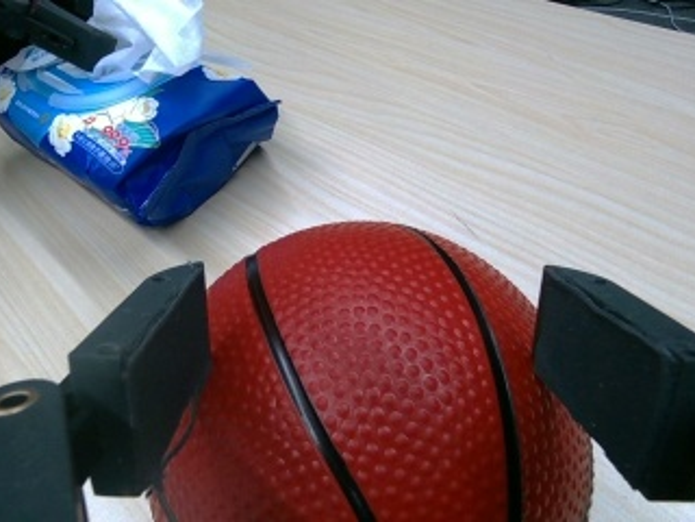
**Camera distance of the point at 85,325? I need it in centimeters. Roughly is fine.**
Looks like 25cm.

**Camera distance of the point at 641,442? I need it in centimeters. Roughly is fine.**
Looks like 7cm.

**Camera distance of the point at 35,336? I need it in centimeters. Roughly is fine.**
Looks like 25cm.

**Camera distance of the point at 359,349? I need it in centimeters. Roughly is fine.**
Looks like 9cm.

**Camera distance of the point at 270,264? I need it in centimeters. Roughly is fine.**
Looks like 11cm.

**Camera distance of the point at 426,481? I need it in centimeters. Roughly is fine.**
Looks like 8cm.

